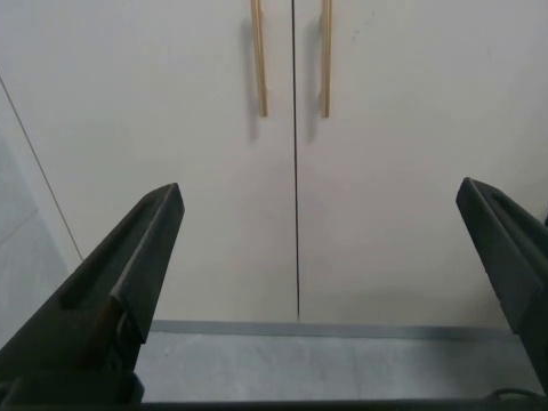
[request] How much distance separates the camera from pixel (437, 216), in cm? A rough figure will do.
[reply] Approx. 55 cm
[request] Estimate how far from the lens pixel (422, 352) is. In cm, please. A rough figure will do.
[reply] Approx. 77 cm
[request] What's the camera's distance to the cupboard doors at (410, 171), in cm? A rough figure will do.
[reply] Approx. 52 cm
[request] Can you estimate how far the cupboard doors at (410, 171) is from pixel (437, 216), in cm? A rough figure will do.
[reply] Approx. 9 cm
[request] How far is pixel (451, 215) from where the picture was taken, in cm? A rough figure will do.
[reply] Approx. 55 cm
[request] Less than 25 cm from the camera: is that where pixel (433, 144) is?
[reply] No
